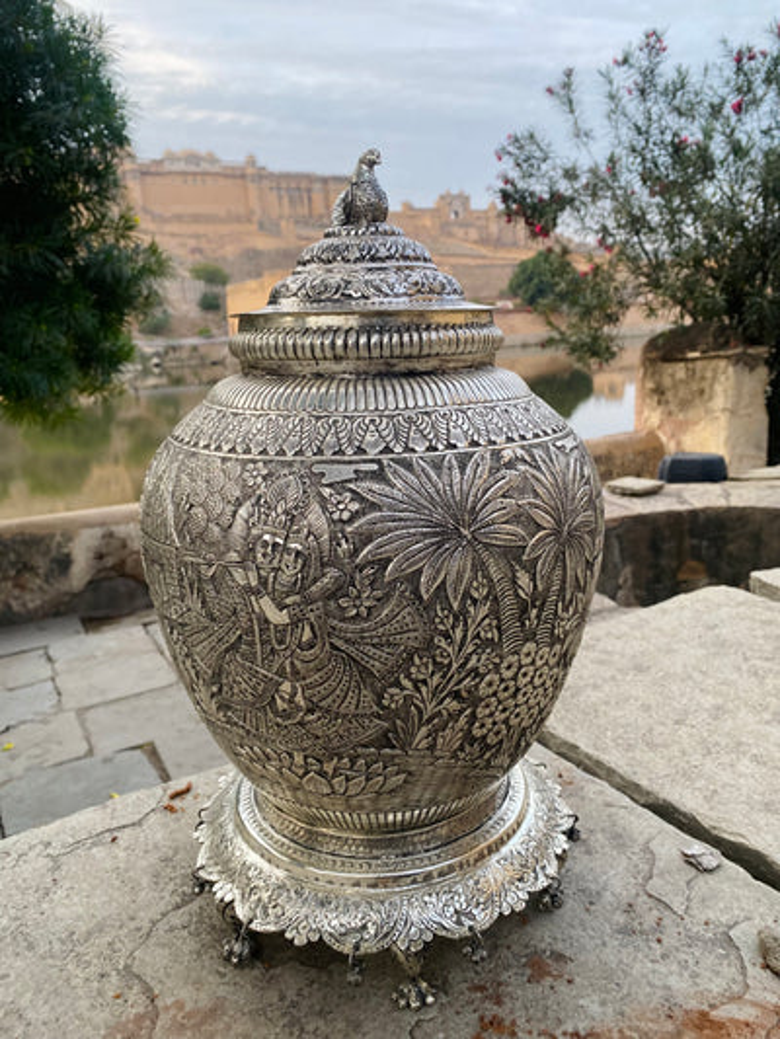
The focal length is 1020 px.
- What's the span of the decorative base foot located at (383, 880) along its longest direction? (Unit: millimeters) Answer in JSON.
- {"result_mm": 228}
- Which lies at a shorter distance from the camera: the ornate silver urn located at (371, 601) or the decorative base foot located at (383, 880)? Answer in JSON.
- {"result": "ornate silver urn"}
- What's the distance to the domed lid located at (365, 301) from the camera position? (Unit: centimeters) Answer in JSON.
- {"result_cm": 59.2}
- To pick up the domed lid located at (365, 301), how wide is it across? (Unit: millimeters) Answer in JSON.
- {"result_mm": 146}
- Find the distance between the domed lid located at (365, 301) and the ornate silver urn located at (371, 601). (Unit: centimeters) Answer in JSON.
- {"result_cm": 17.7}
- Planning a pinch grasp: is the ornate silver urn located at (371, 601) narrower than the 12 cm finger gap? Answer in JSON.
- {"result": false}
